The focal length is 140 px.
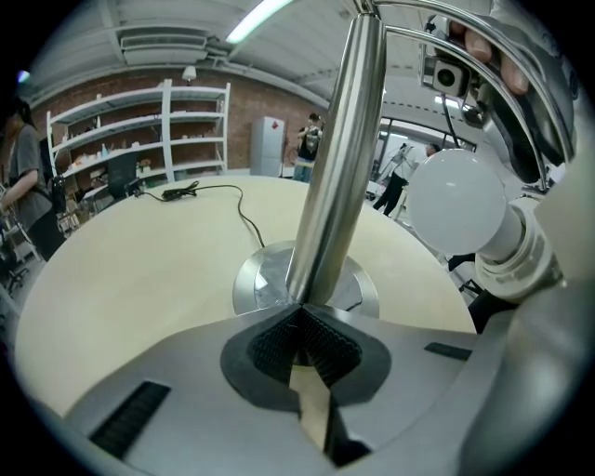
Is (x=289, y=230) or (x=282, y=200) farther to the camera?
(x=282, y=200)

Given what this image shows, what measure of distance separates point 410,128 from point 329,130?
566.7 centimetres

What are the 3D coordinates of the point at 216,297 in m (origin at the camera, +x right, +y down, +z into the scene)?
(-0.090, 0.068, 0.132)

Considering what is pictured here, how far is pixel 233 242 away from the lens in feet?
0.704

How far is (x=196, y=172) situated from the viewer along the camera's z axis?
239.1cm

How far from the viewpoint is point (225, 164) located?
89.39 inches

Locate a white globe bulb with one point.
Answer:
(456,202)

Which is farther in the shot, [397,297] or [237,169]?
[237,169]

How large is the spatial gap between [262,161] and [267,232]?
3189 mm

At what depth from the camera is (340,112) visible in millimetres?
98

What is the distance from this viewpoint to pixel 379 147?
3.905 meters

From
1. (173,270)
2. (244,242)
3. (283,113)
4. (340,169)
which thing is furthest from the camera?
(283,113)

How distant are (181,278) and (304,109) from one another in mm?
4950

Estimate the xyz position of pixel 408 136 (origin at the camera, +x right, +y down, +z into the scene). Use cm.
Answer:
(351.9, -322.1, 324.8)

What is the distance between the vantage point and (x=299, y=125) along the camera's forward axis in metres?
3.517

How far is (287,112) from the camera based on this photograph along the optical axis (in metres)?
3.058

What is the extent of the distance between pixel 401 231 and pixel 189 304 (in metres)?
0.470

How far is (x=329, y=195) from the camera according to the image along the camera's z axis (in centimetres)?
9.8
